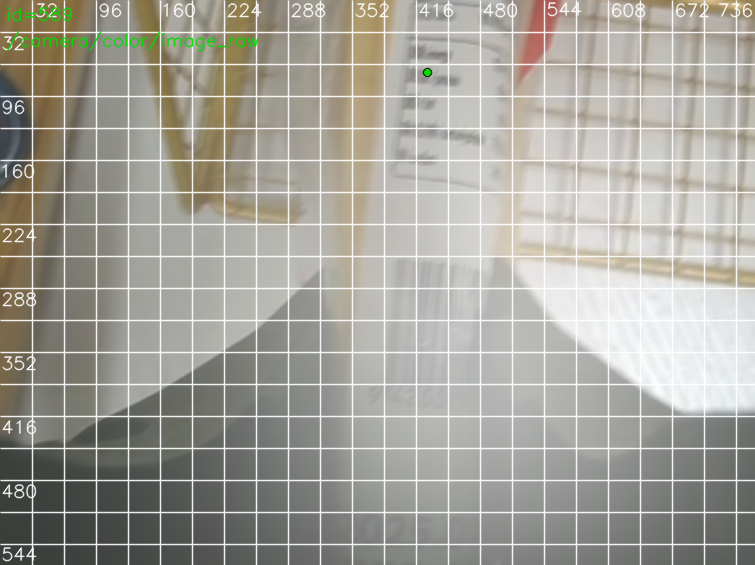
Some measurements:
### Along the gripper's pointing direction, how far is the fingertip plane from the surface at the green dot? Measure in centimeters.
Approx. 0.7 cm.

